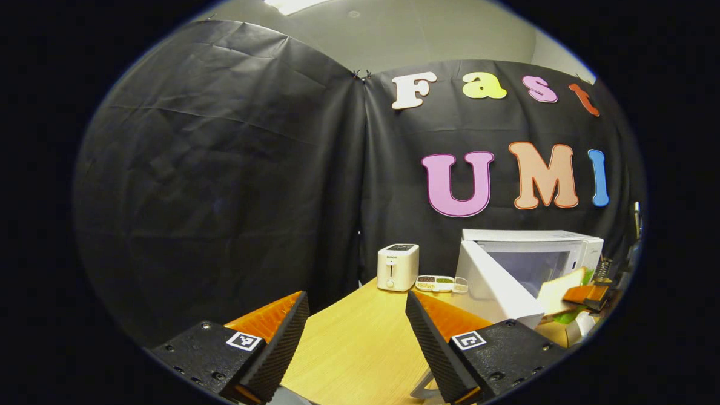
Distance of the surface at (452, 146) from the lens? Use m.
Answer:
Estimated at 0.731m.
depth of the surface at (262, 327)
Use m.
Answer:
Maybe 0.076m.
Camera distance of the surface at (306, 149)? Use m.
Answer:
Close to 0.669m.
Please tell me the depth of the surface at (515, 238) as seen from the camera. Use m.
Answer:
Estimated at 0.325m.
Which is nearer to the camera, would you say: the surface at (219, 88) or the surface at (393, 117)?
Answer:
I'd say the surface at (219, 88).
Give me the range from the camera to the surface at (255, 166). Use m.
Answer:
I'd say 0.503m.
